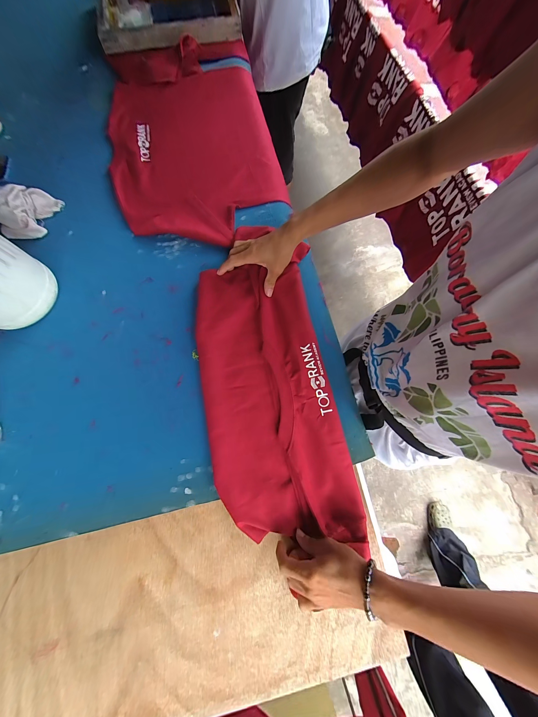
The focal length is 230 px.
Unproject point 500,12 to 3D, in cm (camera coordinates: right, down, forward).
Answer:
(56.9, -85.2, 56.9)

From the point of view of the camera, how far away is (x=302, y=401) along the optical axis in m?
0.416

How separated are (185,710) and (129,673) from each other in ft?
0.307

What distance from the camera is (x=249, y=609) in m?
0.359

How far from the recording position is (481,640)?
9.16 inches

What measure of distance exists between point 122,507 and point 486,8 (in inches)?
56.39

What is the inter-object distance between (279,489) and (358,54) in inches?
74.72

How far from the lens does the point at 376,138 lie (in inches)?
43.15

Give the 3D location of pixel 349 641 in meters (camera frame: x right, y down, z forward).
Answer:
(0.122, 0.428, 0.349)

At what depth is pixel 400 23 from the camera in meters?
1.479

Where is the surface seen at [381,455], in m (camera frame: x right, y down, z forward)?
(0.221, 0.192, 0.456)

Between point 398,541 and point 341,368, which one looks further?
point 398,541

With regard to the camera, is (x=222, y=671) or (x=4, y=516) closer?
(x=222, y=671)

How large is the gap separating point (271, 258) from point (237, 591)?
54.9 cm

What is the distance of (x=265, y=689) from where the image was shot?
1.093ft

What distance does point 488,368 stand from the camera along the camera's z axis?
209mm

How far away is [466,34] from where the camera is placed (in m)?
0.654

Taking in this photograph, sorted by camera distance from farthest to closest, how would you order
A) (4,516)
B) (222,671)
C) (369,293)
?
(369,293)
(4,516)
(222,671)

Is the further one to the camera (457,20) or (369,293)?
(369,293)

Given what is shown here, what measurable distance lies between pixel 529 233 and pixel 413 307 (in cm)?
14.3

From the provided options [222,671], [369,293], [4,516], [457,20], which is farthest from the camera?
[369,293]

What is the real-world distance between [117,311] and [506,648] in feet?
2.304

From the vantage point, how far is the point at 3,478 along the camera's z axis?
0.393m
